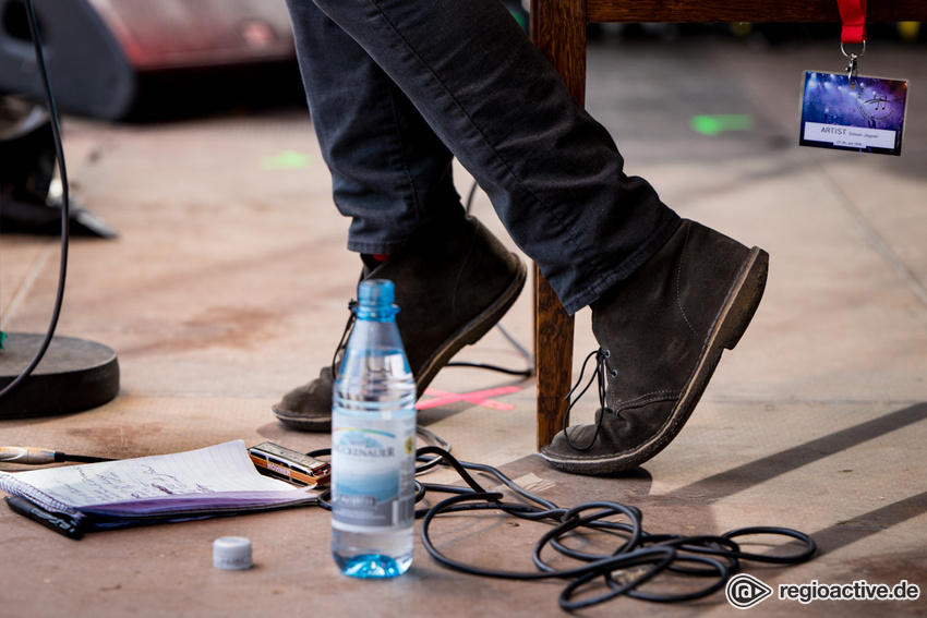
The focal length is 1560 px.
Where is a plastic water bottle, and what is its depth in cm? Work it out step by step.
Pixel: (373, 443)
Endpoints: (371, 576), (375, 279)
Apparent size = √((375 - 371)² + (576 - 279)²) = 297 px
Physical size ≈ 22.6 cm
Distance from the camera = focal length × physical size / apparent size = 1560 × 22.6 / 297 = 118.7 cm
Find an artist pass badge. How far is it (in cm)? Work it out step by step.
Pixel: (853, 112)
Endpoints: (802, 107), (903, 119)
Apparent size = √((903 - 802)² + (119 - 107)²) = 102 px
Physical size ≈ 9.2 cm
Distance from the camera = focal length × physical size / apparent size = 1560 × 9.2 / 102 = 140.7 cm
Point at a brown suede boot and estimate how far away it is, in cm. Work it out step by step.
Pixel: (661, 347)
Endpoints: (582, 473), (729, 238)
Apparent size = √((729 - 582)² + (473 - 238)²) = 277 px
Physical size ≈ 24.3 cm
Distance from the camera = focal length × physical size / apparent size = 1560 × 24.3 / 277 = 136.9 cm
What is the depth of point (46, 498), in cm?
128.6
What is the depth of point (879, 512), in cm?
133.8
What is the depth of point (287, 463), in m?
1.38
